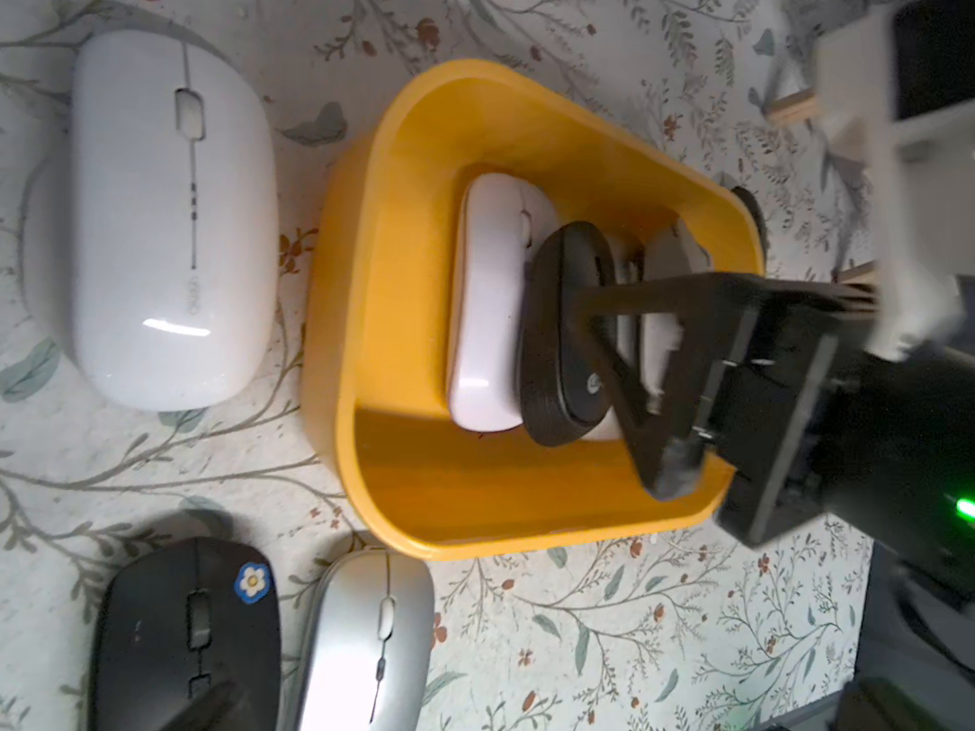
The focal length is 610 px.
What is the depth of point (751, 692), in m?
0.511
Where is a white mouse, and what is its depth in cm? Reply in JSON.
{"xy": [175, 220], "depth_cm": 17.8}
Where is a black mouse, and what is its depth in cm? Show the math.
Position in the image: (558, 351)
Endpoints: (560, 445), (569, 223)
Apparent size = sqrt((569 - 560)**2 + (445 - 223)**2) = 222 px
Actual size ~ 9.2 cm
Distance from the camera = focal length * actual size / apparent size = 610 * 9.2 / 222 = 25.3 cm
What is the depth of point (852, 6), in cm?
52.3
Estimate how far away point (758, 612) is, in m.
0.504
